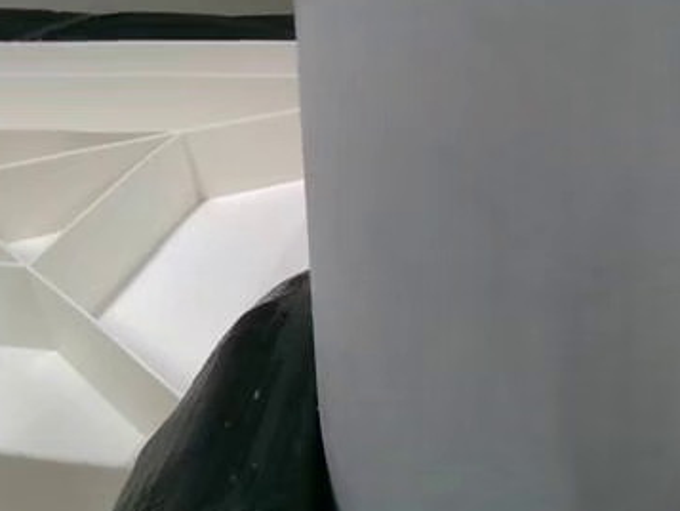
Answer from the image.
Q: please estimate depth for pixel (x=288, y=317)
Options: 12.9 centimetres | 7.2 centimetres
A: 7.2 centimetres
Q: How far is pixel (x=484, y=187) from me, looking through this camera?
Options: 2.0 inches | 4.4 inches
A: 2.0 inches
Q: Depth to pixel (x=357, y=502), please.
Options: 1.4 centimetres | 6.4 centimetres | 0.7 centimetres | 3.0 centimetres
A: 6.4 centimetres
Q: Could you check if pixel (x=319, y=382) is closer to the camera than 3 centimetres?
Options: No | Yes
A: No
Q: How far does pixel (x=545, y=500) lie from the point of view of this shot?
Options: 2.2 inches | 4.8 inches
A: 2.2 inches
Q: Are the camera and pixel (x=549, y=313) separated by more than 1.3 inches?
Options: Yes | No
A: Yes
